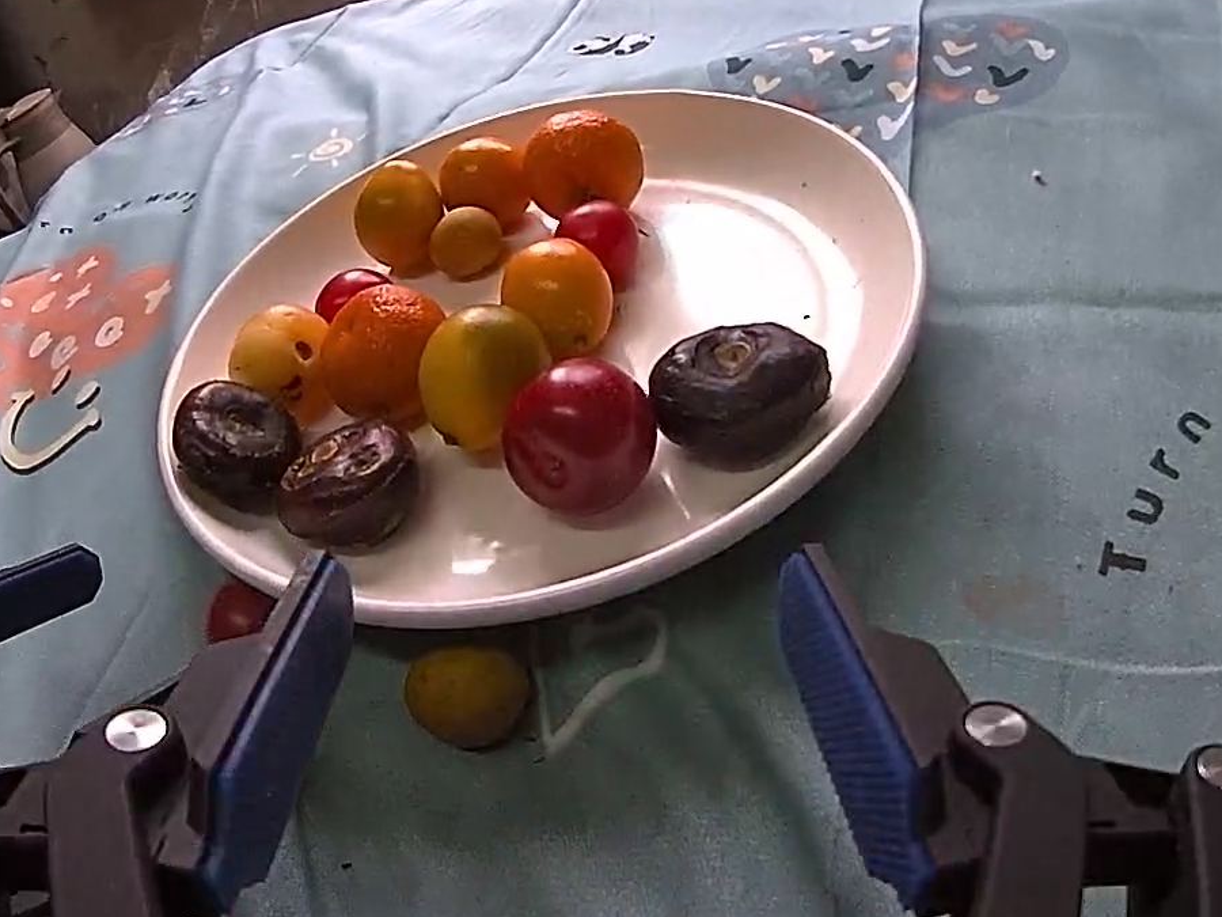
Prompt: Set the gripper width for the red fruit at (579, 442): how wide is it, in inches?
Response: Around 1.5 in.

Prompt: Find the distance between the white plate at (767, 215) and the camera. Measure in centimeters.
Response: Around 29.8 cm.

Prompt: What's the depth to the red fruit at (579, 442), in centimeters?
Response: Around 19.7 cm.

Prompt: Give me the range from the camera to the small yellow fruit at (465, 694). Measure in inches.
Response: Around 6.9 in.

